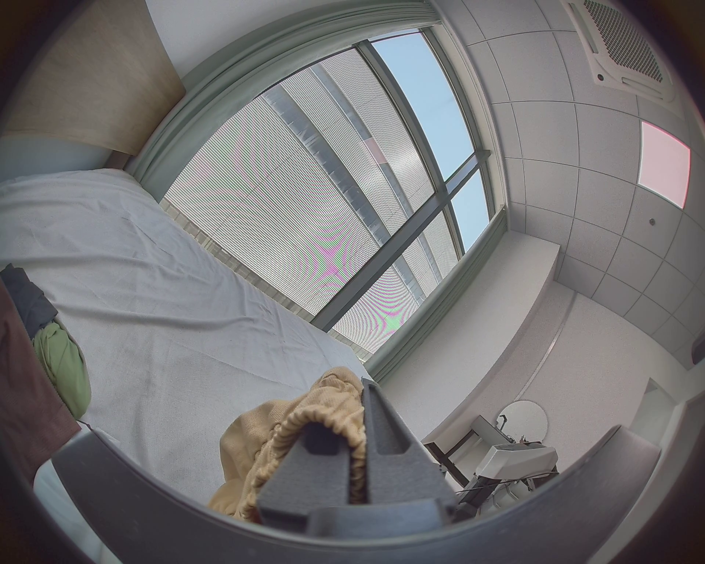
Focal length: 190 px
**Question:** Can you tell how far the surface at (448, 146) is from the camera?
**Answer:** Maybe 1.51 metres.

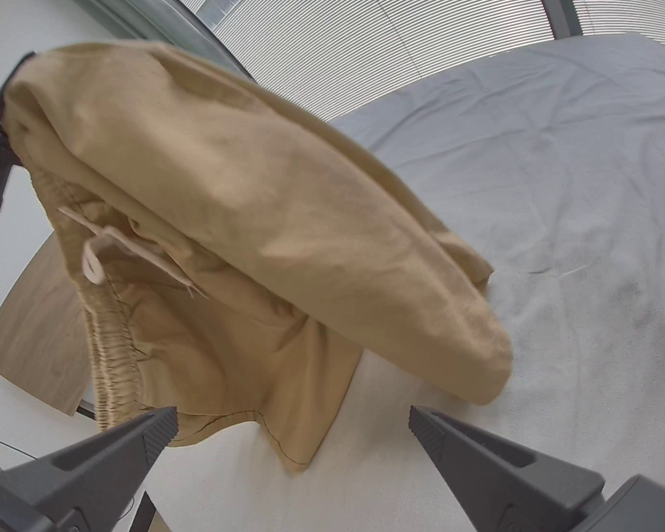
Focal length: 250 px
**Question:** Can you tell how far the surface at (423, 472) is from the camera?
**Answer:** Maybe 0.18 metres.

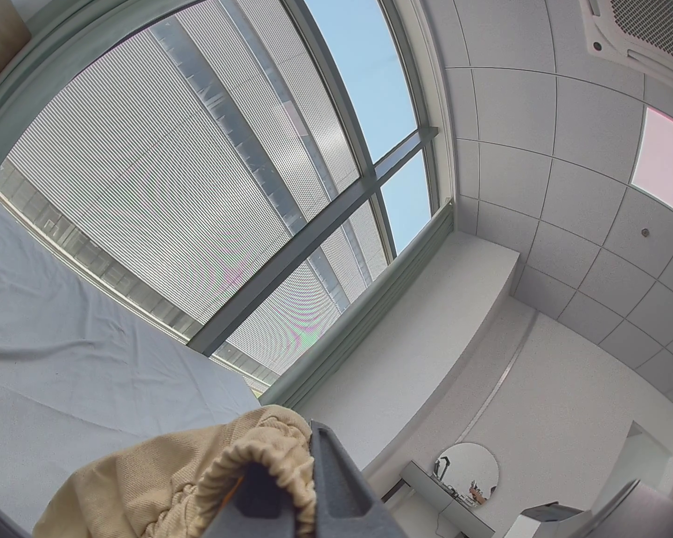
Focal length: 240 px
**Question:** Can you tell how far the surface at (435, 429) is from the camera?
**Answer:** Maybe 2.13 metres.

